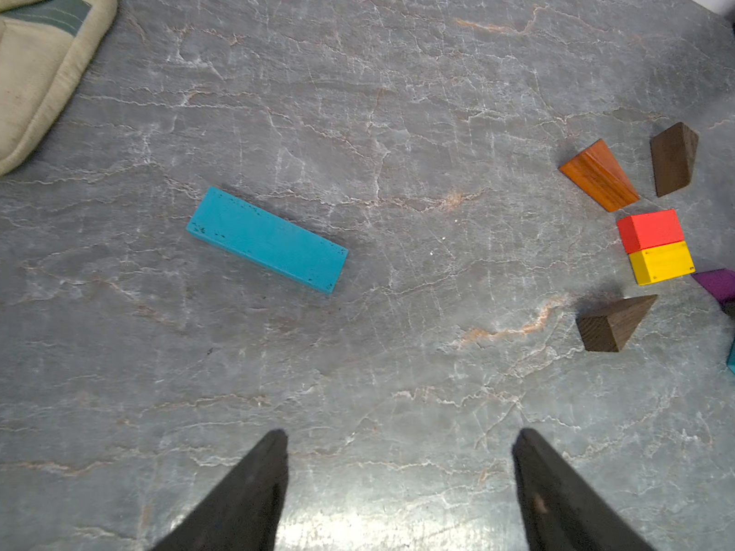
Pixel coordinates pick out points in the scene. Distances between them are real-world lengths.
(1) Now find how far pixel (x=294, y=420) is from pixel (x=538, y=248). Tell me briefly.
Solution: About 22.2 centimetres, straight-line.
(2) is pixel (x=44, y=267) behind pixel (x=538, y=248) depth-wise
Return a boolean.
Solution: false
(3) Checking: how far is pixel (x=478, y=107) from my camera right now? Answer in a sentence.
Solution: I'd estimate 26.4 centimetres.
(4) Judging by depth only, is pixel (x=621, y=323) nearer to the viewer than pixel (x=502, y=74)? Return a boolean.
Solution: true
